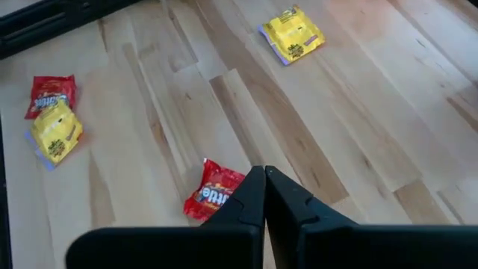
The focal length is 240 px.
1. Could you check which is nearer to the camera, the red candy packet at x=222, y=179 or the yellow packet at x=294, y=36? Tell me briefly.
That's the red candy packet.
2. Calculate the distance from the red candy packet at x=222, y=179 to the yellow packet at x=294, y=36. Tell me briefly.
roughly 23.6 centimetres
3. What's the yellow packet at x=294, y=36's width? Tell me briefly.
7.3 centimetres wide.
